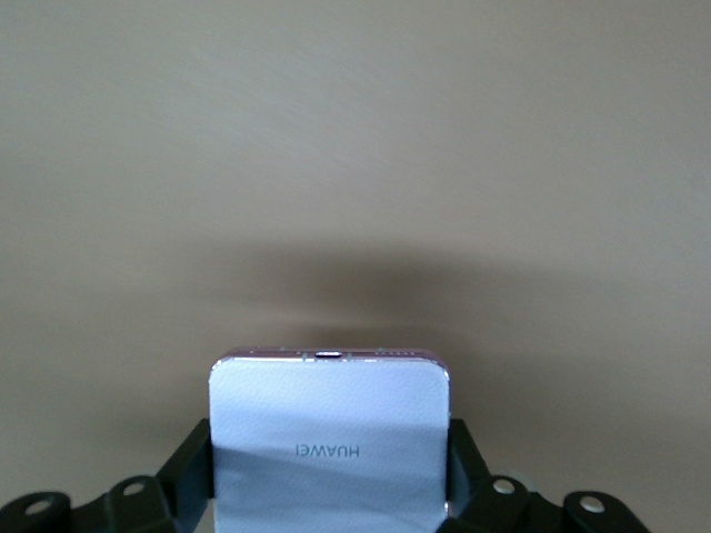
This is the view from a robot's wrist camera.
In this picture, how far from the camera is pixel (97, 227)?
The distance from the camera to pixel (97, 227) comes out to 21.5 cm.
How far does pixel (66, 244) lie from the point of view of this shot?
From where the picture was taken, pixel (66, 244) is about 21.6 cm away.
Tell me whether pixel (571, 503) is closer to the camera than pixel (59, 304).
Yes.
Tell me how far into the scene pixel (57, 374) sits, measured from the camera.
The distance from the camera to pixel (57, 374) comes out to 22.9 cm.
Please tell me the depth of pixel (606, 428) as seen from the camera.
From the lens, pixel (606, 428) is about 23.9 cm away.
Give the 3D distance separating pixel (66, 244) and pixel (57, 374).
The straight-line distance between pixel (66, 244) and pixel (57, 374) is 7.1 cm.
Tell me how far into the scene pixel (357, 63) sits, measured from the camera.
Seen from the camera, pixel (357, 63) lies at a depth of 20.3 cm.
